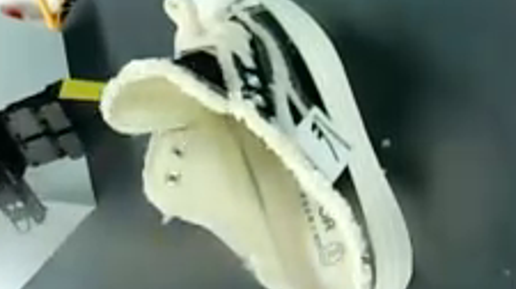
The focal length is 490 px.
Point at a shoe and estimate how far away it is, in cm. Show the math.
Pixel: (267, 184)
Opposite edges: (163, 219), (358, 111)
Apparent span = √((358 − 163)² + (219 − 111)²) = 223 px
Real span ≈ 12.6 cm
Depth = focal length × real span ÷ apparent span = 490 × 12.6 ÷ 223 = 27.7 cm
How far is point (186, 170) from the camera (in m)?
0.276
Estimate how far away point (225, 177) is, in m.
0.266
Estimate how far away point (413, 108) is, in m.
0.263
